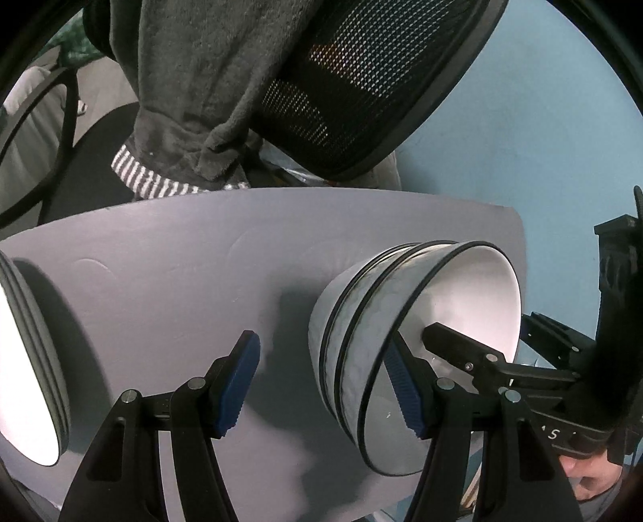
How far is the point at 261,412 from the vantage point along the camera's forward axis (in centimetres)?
14.6

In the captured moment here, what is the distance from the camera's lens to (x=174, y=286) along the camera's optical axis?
12.5 cm

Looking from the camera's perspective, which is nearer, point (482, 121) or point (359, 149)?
point (359, 149)

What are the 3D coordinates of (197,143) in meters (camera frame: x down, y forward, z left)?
(-0.171, 0.267, 0.164)

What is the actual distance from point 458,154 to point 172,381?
1.506 ft

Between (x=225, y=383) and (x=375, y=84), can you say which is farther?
(x=375, y=84)

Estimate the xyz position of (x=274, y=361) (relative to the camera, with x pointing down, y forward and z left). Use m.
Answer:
(0.057, 0.147, 0.029)

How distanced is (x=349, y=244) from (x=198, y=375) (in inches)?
5.10

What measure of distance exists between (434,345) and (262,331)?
0.102m

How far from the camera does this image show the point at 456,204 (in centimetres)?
19.3

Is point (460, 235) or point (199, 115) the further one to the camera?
point (199, 115)

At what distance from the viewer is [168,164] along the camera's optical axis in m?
0.273

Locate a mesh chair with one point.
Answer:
[374,88]

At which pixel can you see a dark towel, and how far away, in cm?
[192, 88], 19.0 cm

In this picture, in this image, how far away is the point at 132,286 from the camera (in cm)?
11.5

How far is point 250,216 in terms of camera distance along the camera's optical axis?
0.137 meters

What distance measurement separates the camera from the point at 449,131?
0.329m

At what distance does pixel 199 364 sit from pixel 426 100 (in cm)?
21.5

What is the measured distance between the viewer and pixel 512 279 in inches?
3.58
